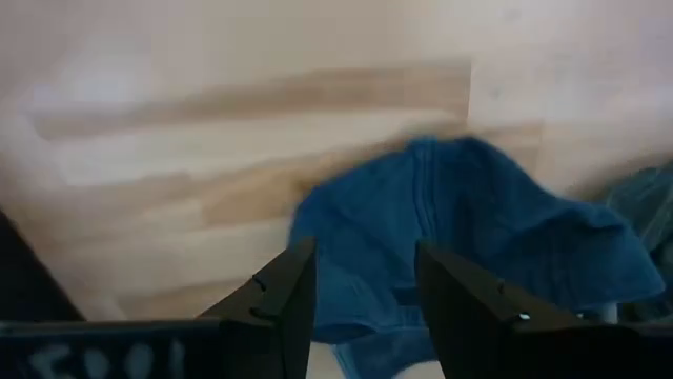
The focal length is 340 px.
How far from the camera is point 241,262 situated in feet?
0.834

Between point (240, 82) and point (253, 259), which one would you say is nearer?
point (240, 82)

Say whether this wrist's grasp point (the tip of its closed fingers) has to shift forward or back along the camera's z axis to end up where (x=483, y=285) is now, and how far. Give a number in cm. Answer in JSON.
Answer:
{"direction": "back", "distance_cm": 3.6}

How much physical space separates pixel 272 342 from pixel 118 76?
0.591 ft

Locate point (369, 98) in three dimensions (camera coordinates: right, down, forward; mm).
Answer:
(17, -55, 198)

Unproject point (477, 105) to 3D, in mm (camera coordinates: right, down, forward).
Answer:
(85, -53, 208)

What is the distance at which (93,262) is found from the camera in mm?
238

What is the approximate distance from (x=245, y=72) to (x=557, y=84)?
7.30 inches

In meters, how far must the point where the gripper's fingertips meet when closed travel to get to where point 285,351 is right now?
0.050

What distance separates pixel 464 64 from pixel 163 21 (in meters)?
0.160

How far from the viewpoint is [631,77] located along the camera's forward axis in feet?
0.686

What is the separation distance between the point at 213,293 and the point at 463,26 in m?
0.251

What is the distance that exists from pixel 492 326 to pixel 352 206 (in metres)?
0.163

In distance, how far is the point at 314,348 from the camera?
319 mm

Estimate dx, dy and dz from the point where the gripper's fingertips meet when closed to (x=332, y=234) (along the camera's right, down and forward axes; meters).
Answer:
(-0.015, 0.009, 0.124)

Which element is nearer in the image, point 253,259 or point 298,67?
point 298,67

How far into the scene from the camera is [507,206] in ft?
0.732

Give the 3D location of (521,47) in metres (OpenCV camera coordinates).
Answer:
(0.103, -0.082, 0.192)

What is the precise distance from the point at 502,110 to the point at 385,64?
81mm

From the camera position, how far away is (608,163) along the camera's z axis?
0.243 metres

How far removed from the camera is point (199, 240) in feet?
0.783

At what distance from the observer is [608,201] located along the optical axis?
24.7cm

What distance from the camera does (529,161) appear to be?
235 millimetres

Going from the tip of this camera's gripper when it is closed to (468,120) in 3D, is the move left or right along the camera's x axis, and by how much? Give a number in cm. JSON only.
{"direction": "right", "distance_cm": 7.1}
